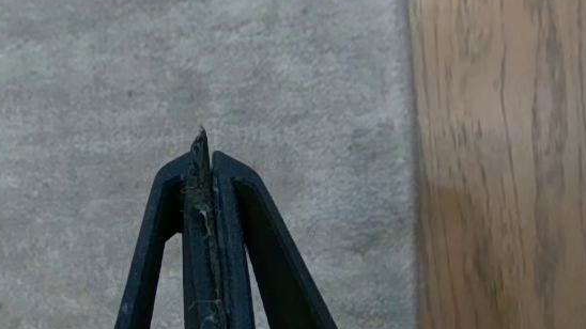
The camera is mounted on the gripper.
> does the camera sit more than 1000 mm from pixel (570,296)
Nope
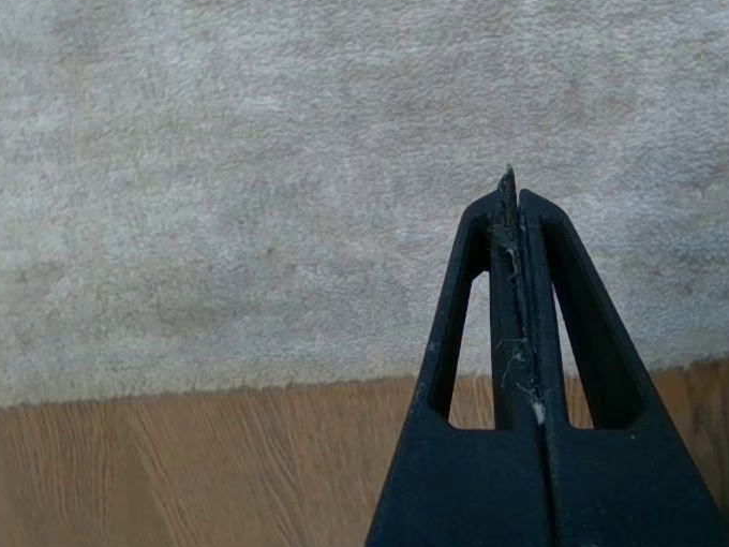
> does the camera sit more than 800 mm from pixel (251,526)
Nope
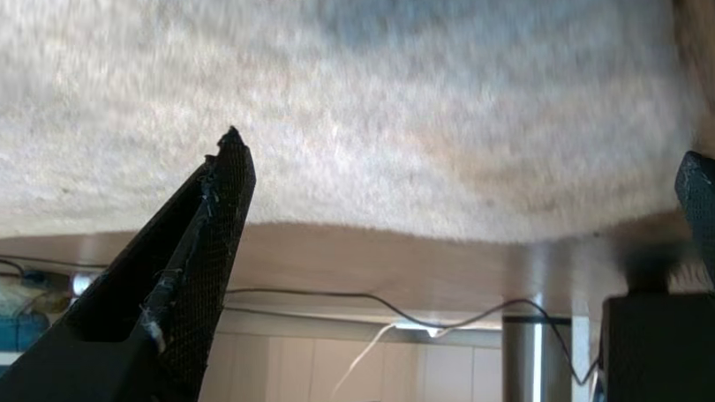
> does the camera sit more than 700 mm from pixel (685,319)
Nope
